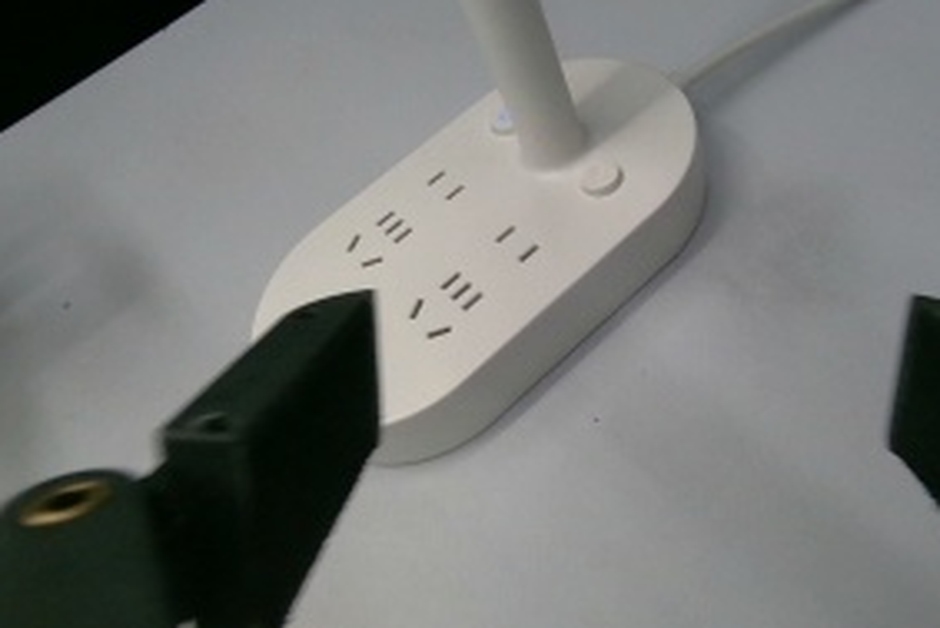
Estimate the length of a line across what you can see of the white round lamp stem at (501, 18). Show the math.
Physical size ~ 2.0 cm
Edges: (474, 28), (540, 6)
Apparent size = sqrt((540 - 474)**2 + (28 - 6)**2) = 70 px
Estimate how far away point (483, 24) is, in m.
0.209
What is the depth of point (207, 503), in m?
0.066
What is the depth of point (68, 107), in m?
0.443
